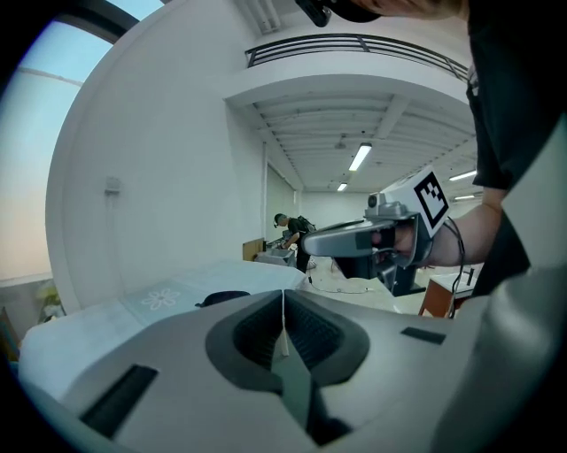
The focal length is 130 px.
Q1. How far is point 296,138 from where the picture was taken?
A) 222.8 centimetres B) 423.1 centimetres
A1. A

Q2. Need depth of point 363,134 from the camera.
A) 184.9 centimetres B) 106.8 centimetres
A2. A

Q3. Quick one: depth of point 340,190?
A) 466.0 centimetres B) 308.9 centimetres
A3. A

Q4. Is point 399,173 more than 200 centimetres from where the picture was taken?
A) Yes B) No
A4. A

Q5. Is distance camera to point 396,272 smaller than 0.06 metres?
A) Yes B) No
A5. B

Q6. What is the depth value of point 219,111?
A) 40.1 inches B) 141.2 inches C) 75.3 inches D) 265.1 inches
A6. A

